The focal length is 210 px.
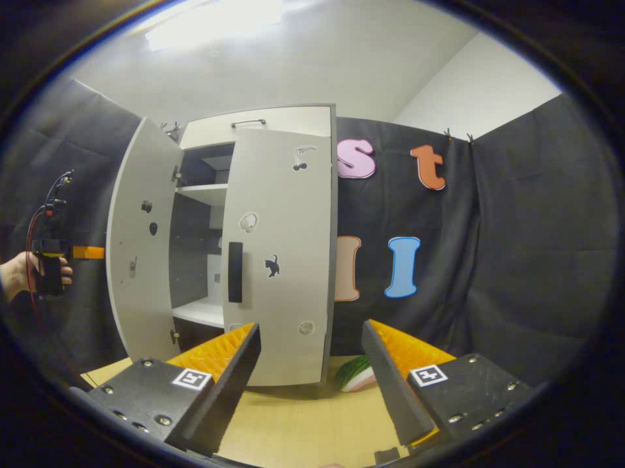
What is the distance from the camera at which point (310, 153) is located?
0.52 m

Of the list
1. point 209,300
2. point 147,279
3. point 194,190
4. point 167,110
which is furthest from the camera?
point 167,110

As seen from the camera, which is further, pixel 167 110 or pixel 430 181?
pixel 167 110

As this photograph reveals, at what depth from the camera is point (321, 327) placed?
18.97 inches

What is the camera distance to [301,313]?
48.3 cm

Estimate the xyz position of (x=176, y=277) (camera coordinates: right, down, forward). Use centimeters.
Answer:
(-46.0, 16.3, 58.2)

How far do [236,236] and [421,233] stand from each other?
2.669 ft

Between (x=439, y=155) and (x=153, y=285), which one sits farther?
(x=439, y=155)

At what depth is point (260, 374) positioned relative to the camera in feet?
1.52

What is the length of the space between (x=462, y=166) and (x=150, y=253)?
1461 millimetres

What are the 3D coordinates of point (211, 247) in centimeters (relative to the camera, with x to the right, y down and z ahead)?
(-43.4, 6.7, 82.5)

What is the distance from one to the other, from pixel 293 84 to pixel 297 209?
7.143 feet

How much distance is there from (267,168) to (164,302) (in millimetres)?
545

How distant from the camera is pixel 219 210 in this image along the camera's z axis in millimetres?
831

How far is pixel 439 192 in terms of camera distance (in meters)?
0.91

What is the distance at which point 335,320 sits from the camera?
2.901 ft

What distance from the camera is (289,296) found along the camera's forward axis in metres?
0.49

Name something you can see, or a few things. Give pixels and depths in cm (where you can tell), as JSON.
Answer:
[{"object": "wooden table", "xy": [295, 423]}, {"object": "cabinet", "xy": [256, 130], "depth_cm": 51.5}]
